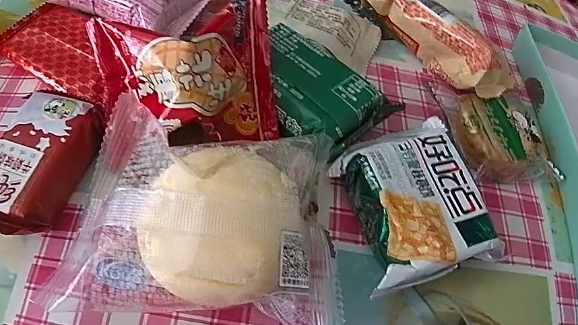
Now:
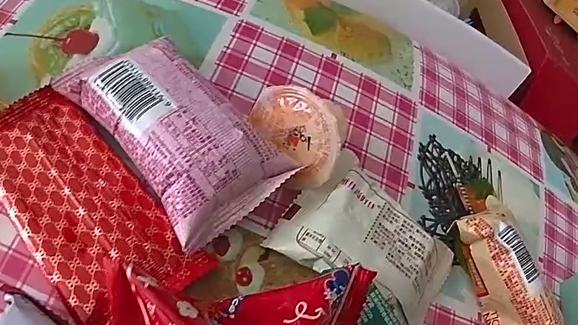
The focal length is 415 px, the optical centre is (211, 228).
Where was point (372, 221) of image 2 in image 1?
[289, 8]
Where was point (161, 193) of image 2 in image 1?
[130, 22]
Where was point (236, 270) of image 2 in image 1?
hidden
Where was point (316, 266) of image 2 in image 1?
hidden
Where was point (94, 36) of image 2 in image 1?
out of view
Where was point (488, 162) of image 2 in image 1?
out of view
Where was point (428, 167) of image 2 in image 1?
out of view
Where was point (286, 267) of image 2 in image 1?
hidden
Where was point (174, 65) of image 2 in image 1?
out of view
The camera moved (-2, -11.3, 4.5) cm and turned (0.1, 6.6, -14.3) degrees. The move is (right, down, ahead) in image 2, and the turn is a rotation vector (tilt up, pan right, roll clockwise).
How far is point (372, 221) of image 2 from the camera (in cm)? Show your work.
In image 1: (289, 8)
Lens distortion: too large to triangulate
Depth ≈ 17.6 cm
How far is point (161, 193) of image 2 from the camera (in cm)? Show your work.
In image 1: (130, 22)
Lens distortion: too large to triangulate
Depth ≈ 16.4 cm
